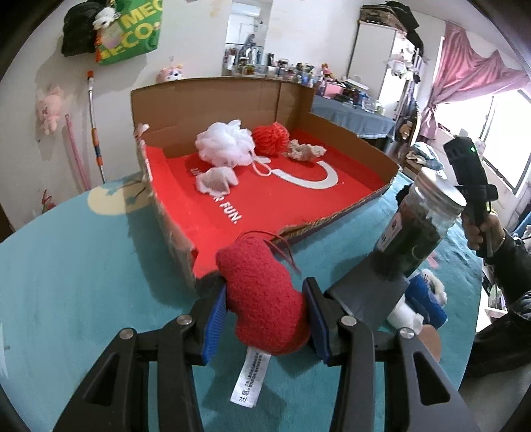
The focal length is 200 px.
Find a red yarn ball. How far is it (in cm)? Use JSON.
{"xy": [270, 138], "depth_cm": 33.3}
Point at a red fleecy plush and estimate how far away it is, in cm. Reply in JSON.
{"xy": [262, 292], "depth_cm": 9.8}
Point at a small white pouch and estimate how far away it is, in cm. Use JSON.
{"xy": [216, 179], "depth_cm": 25.3}
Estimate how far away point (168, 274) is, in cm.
17.3
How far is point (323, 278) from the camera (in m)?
0.196
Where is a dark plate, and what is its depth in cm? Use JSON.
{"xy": [365, 296], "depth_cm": 11.2}
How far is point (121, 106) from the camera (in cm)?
76.5
